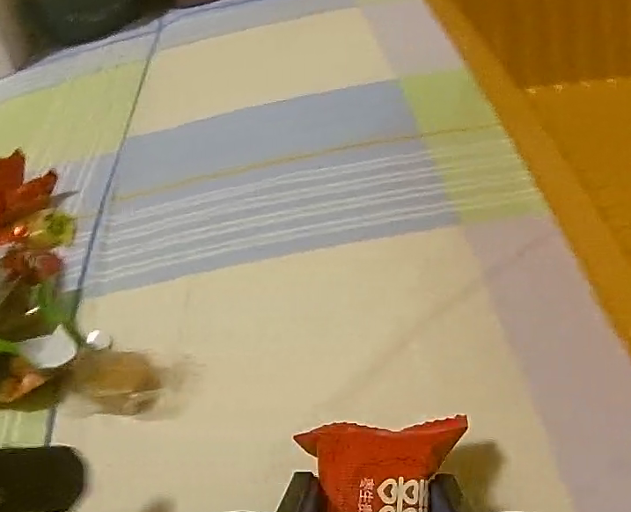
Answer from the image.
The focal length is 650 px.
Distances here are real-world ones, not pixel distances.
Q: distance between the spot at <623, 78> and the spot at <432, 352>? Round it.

22 cm

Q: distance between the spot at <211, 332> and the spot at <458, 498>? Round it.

15 cm

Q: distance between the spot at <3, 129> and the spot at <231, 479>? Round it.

39 cm

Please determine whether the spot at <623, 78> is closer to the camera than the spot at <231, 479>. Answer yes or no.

no

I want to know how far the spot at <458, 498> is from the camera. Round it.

11 cm

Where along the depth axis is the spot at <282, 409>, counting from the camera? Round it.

21 cm

